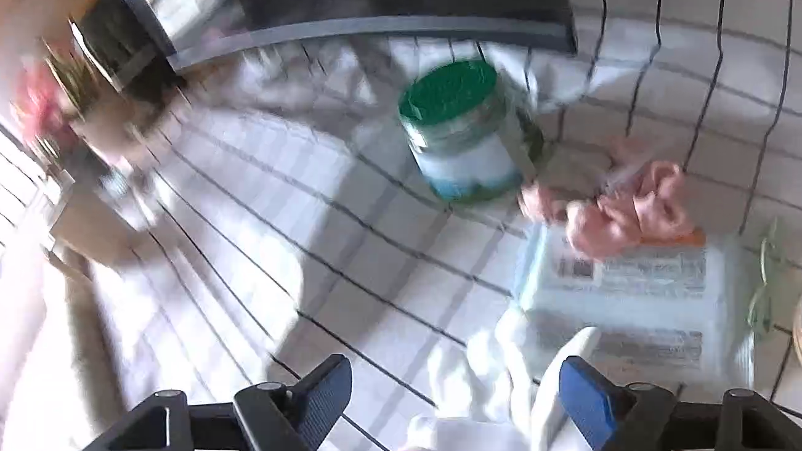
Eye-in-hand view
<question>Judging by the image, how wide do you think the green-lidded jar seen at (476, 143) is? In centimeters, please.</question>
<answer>7.8 cm</answer>
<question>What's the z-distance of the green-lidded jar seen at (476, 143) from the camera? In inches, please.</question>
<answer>10.4 in</answer>
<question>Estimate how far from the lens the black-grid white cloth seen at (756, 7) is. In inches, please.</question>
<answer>8.2 in</answer>
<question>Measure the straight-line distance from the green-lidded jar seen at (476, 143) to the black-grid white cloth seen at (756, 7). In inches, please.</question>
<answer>8.1 in</answer>
